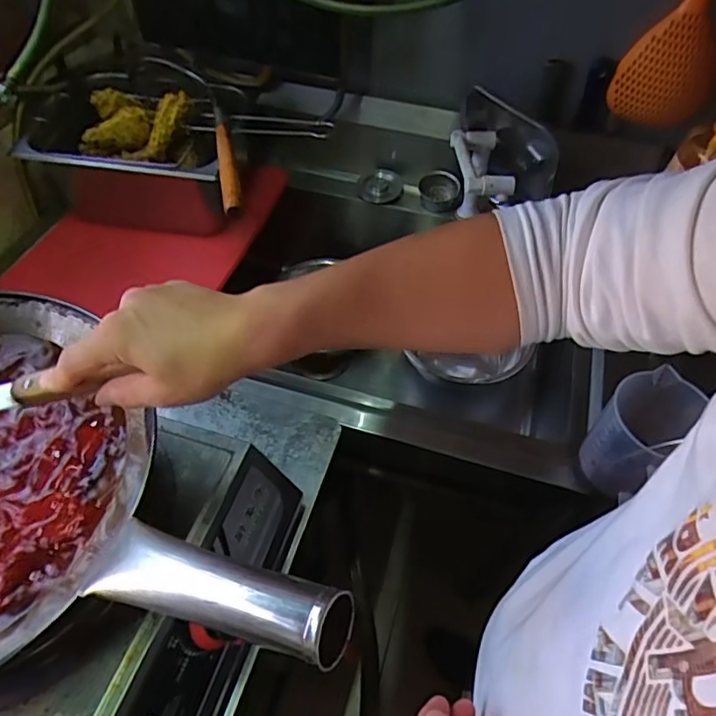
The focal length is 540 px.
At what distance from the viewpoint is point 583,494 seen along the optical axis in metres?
0.679

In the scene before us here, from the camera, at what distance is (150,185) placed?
89.5 cm

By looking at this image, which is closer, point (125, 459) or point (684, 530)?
point (684, 530)

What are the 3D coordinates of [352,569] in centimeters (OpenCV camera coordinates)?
(-1.0, 36.5, 93.4)

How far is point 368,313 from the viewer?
1.123ft

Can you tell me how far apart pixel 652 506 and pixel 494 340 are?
13.2 cm

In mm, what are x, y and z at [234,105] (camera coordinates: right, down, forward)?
(-204, -417, 892)

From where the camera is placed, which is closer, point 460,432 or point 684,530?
point 684,530

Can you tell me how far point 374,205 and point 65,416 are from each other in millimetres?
705

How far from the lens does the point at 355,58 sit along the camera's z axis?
837 millimetres

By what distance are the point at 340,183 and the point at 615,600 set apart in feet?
2.977

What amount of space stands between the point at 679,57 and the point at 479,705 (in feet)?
2.946

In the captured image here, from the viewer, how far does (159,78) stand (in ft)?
3.026

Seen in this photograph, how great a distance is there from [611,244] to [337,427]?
465 millimetres

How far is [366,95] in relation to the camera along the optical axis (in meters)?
0.959

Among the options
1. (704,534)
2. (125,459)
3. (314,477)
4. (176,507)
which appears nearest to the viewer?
(704,534)

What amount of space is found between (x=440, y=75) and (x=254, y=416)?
0.620m

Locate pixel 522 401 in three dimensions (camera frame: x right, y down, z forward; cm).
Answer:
(29.5, 7.8, 96.8)

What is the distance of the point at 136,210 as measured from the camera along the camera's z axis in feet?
3.147

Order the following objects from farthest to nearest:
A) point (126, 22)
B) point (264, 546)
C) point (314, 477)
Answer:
point (126, 22), point (314, 477), point (264, 546)

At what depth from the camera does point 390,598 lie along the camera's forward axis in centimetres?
135.6

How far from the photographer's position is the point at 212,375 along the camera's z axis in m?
0.339
